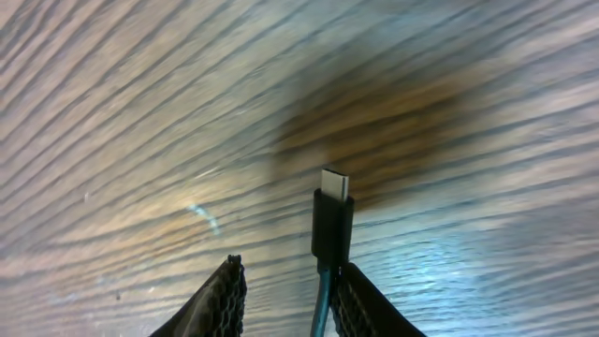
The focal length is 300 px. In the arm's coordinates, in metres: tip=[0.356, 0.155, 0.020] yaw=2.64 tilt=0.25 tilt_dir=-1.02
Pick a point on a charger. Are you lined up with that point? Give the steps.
Charger: pixel (333, 220)
Spot straight below the gripper: (308, 243)
Error right in the picture ≈ 0.010 m
Error up in the picture ≈ 0.015 m
Picture right, in the arm's axes = (cos(yaw), sin(yaw)) = (cos(2.64), sin(2.64)) = (-0.877, 0.481)
Picture up, in the arm's axes = (-sin(yaw), cos(yaw)) = (-0.481, -0.877)
Move = error right * picture right + error up * picture up = 0.010 * (-0.877, 0.481) + 0.015 * (-0.481, -0.877) = (-0.016, -0.008) m
Target = tip + move = (0.356, 0.155) + (-0.016, -0.008) = (0.340, 0.147) m
Length of the move = sqrt((-0.016)^2 + (-0.008)^2) = 0.018 m
Lined up (within 0.02 m)? 0.018 < 0.02, so yes
